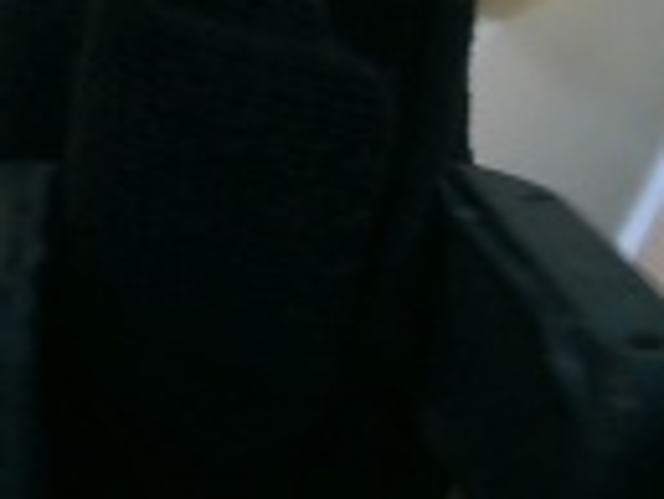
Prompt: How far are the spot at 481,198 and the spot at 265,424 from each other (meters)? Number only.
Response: 0.025

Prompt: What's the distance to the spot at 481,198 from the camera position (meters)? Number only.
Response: 0.091

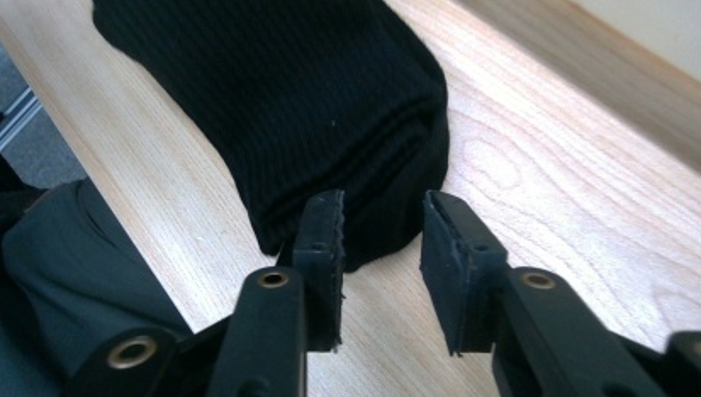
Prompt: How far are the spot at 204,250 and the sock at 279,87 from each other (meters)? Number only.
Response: 0.080

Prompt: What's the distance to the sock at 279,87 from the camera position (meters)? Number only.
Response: 0.119

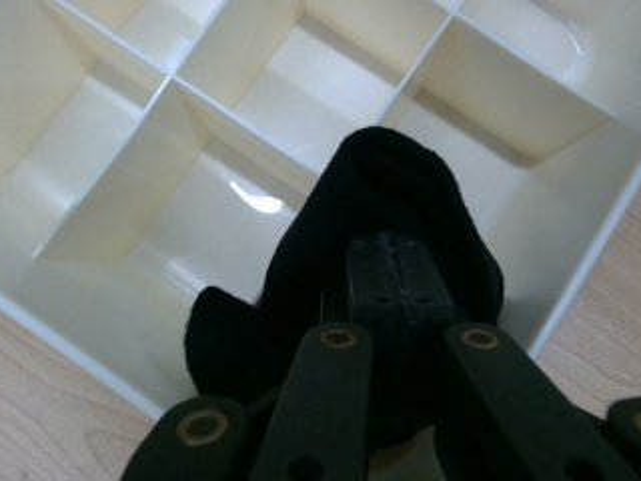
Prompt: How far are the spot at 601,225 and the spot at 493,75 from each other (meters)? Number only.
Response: 0.070

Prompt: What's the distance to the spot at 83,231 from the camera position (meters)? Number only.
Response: 0.135

